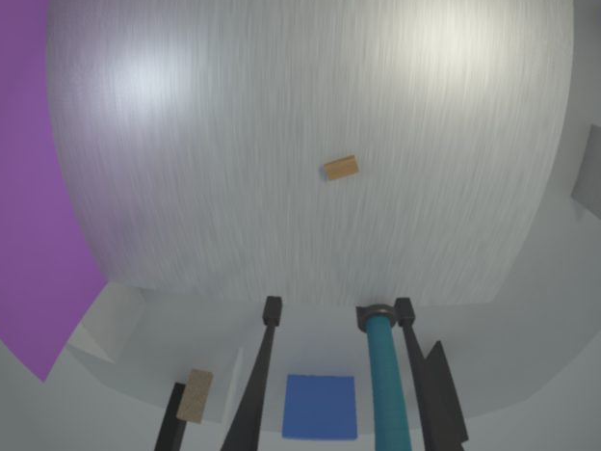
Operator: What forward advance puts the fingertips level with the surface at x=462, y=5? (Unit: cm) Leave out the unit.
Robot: 25.9
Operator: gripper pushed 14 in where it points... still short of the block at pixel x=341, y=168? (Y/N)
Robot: N.
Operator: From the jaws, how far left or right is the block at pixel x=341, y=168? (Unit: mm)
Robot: right by 12
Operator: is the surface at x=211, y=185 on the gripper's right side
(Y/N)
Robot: N.
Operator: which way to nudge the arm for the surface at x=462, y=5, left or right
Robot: right
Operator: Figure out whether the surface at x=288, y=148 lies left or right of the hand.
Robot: left
